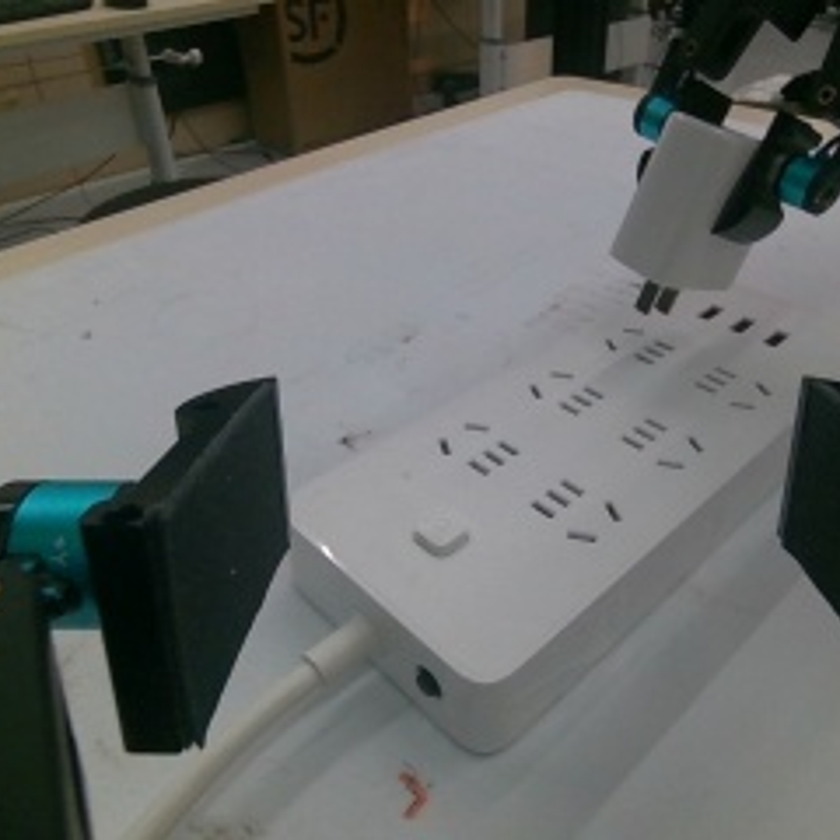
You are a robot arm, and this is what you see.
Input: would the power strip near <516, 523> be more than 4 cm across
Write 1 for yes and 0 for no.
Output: 1
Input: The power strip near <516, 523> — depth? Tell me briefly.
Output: The depth of the power strip near <516, 523> is 21.0 cm.
